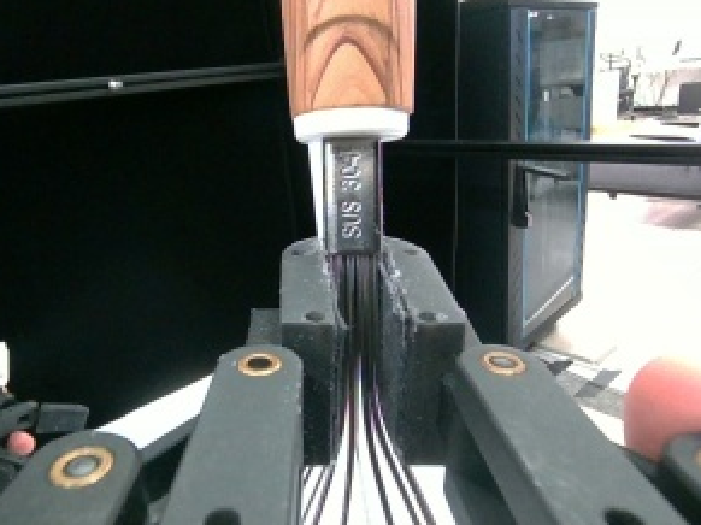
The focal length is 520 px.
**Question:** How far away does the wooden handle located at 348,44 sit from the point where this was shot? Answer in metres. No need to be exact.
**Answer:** 0.09 metres.

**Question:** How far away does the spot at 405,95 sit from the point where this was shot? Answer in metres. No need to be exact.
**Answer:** 0.10 metres.

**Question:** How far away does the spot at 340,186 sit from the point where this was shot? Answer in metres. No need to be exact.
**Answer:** 0.10 metres.

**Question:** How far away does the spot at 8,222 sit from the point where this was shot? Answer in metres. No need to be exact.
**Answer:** 0.98 metres.

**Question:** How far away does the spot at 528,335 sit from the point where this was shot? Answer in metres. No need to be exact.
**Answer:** 2.06 metres.

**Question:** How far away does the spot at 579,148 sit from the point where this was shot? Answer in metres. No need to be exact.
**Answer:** 1.11 metres.

